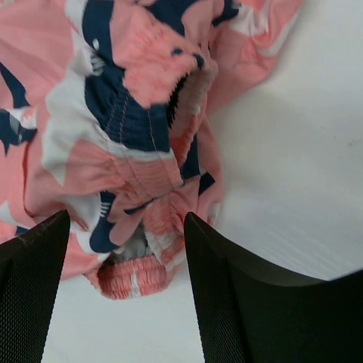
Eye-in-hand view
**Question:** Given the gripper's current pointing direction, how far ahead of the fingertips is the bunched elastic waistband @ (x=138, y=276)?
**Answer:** 10 millimetres

